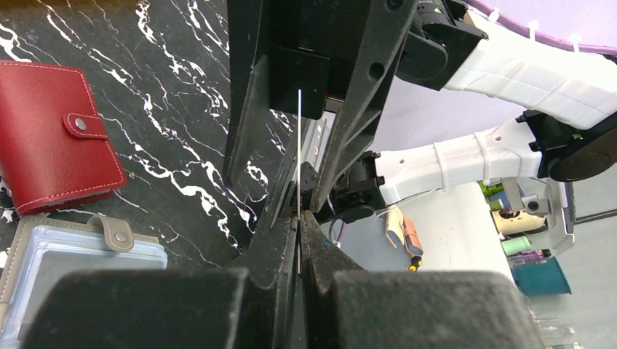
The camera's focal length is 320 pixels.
Operator: How far away from the viewer does the point at x=584, y=314 sit?
Robot: approximately 82.8 inches
Operator: Depth check: which is nearer the camera, the point at x=347, y=154 or the point at x=180, y=77?
Robot: the point at x=347, y=154
Operator: how far apart the point at x=484, y=118 and the point at x=87, y=265
Robot: approximately 28.6 inches
Operator: Which one's further back, the point at x=279, y=177 or the point at x=87, y=265?
Robot: the point at x=279, y=177
Operator: What's the depth of the point at x=484, y=118 in this frame?
Robot: approximately 26.3 inches
Operator: is the point at x=516, y=15 closer than 45 inches to the camera
Robot: yes
Operator: Distance, the point at x=347, y=154 to the point at x=516, y=15?
Robot: approximately 21.1 inches
